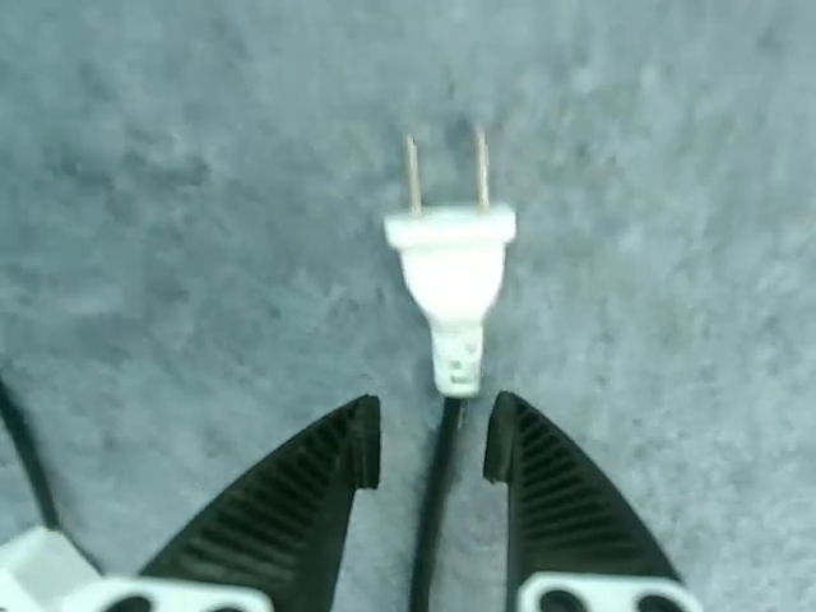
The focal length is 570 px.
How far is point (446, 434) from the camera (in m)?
0.13
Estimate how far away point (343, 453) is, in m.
0.11
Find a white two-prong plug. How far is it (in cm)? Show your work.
Position in the image: (451, 245)
Edge pixels: (404, 278), (507, 244)
Size in pixels = sqrt((507 - 404)^2 + (278 - 244)^2) = 108 px
Actual size: about 2.1 cm
Distance = focal length * actual size / size in pixels = 570 * 2.1 / 108 = 11.1 cm
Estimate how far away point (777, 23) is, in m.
0.10
